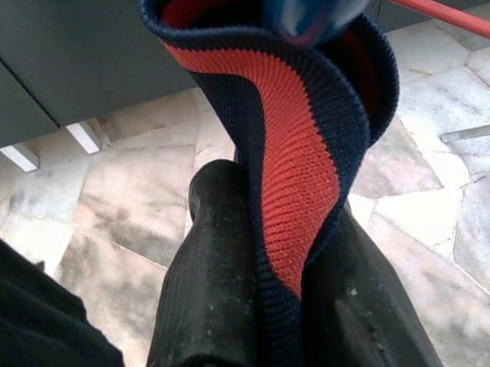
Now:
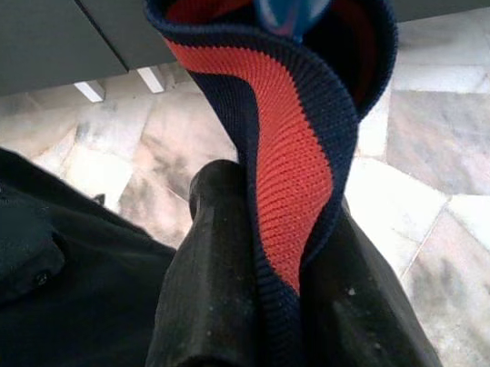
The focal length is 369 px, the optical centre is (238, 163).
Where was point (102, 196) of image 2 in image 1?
[41, 263]
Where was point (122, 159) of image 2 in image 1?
[61, 221]
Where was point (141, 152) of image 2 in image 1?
[81, 211]
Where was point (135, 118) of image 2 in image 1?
[73, 180]
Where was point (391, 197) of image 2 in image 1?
hidden
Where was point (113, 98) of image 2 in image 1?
[48, 165]
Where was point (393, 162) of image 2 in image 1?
hidden
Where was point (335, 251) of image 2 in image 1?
on the gripper
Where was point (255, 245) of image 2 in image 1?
on the gripper
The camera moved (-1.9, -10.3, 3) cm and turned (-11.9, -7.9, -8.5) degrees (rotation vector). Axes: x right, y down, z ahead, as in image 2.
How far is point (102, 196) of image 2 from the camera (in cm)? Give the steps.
In image 1: (41, 263)
Lens distortion: small
Without the rotation = (41, 263) rotated by (11.9, 7.9, 8.5) degrees = (100, 157)
Shift in y = 157 - 196 = -39 px
Pixels from centre = 157 - 163 = -6 px
Depth = (focal length * move down - pixels from centre * move ahead) / shift = (369 * (-10.3) - (-6) * 3) / (-39) = (-3800.7 - (-18)) / (-39) = -3782.7 / (-39) = 97.0 cm
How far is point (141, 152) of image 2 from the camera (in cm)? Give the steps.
In image 1: (81, 211)
Lens distortion: small
Without the rotation = (81, 211) rotated by (11.9, 7.9, 8.5) degrees = (138, 115)
Shift in y = 115 - 152 = -37 px
Pixels from centre = 115 - 163 = -48 px
Depth = (focal length * move down - pixels from centre * move ahead) / shift = (369 * (-10.3) - (-48) * 3) / (-37) = (-3800.7 - (-144)) / (-37) = -3656.7 / (-37) = 98.8 cm
